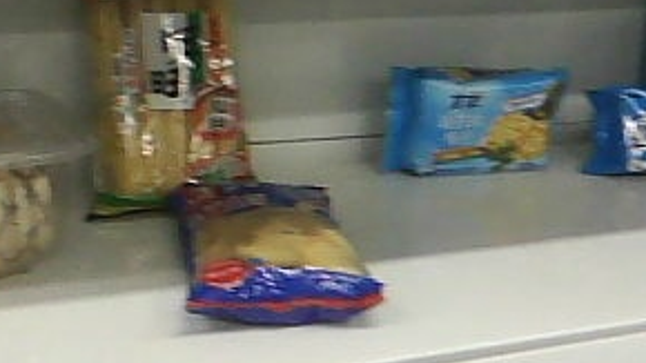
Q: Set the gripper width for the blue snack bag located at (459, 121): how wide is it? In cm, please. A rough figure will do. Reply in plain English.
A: To fit around the blue snack bag located at (459, 121), the fingers should spread 9cm.
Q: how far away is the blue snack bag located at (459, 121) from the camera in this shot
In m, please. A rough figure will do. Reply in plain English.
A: The depth of the blue snack bag located at (459, 121) is 0.92m.
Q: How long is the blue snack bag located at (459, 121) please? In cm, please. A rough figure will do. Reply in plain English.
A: The physical length of the blue snack bag located at (459, 121) comes to roughly 14cm.
